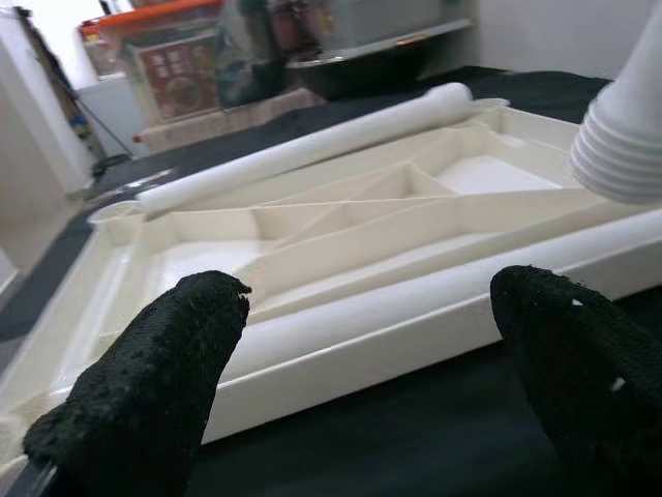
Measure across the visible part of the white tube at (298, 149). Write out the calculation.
Physical size ≈ 36.1 cm
Opposite edges: (138, 199), (471, 97)
Apparent size = √((471 − 138)² + (199 − 97)²) = 348 px
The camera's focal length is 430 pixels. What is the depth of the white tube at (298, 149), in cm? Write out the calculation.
Depth = focal length × physical size / apparent size = 430 × 36.1 / 348 = 44.6 cm
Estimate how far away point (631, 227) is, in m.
0.215
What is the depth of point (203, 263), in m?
0.348
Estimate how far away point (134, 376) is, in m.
0.060
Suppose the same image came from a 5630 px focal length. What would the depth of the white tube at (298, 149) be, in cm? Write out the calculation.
Depth = focal length × physical size / apparent size = 5630 × 36.1 / 348 = 584.0 cm
